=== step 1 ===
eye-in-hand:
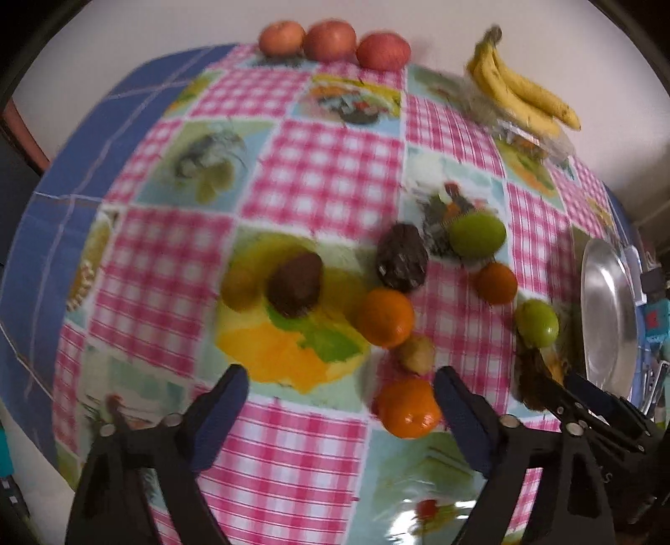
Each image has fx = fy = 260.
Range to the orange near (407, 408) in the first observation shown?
0.137 m
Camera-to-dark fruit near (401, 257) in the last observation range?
0.159 m
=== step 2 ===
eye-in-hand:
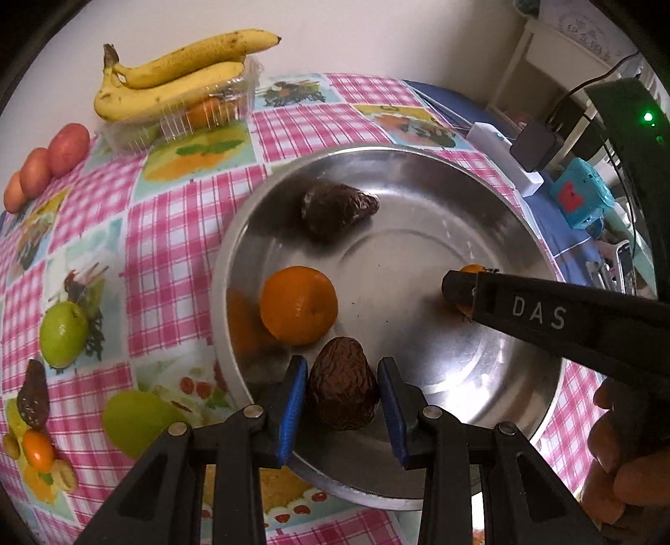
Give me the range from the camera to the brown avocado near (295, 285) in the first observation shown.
0.149 m
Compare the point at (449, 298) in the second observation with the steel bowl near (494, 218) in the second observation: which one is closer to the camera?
the point at (449, 298) in the second observation
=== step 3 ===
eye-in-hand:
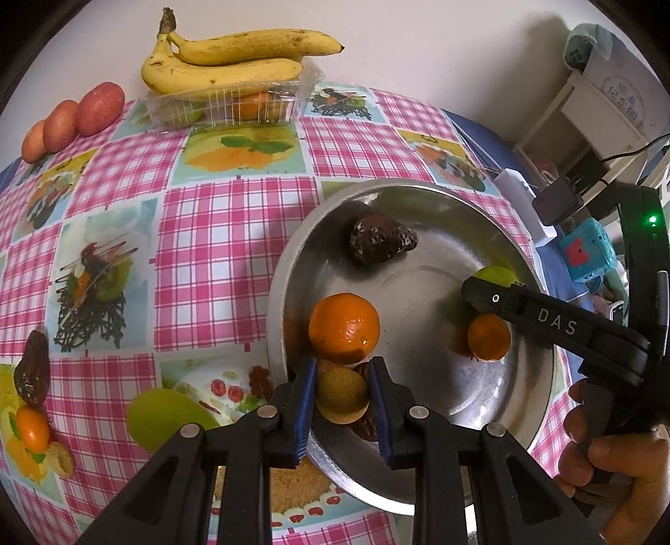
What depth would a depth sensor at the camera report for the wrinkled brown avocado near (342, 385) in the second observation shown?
0.106 m
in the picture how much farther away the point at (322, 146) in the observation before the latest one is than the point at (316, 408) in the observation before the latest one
0.094 m
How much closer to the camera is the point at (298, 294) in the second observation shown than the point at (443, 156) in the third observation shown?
0.160 m
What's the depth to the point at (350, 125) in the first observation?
0.222 m
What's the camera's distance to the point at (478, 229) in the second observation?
0.191 m
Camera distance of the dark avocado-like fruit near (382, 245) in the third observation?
0.164 m
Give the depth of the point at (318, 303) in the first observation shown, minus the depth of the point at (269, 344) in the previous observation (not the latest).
0.048 m
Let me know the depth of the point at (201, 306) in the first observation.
0.166 m
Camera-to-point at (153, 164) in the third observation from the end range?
0.191 m
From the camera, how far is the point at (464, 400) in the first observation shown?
0.081 m
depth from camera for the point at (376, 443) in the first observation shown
0.156 m
